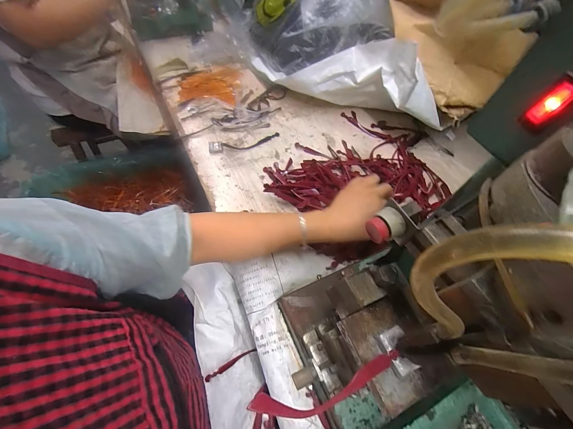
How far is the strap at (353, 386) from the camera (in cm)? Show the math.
Opposite edges: (248, 404), (396, 357)
Physical size ≈ 11.5 cm
Apparent size = √((396 − 248)² + (404 − 357)²) = 155 px
Focal length ≈ 260 px
Depth = focal length × physical size ÷ apparent size = 260 × 11.5 ÷ 155 = 19.3 cm
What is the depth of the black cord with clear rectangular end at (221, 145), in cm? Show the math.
Opposite edges: (208, 146), (278, 136)
Physical size ≈ 16.2 cm
Apparent size = √((278 − 208)² + (146 − 136)²) = 71 px
Depth = focal length × physical size ÷ apparent size = 260 × 16.2 ÷ 71 = 59.3 cm
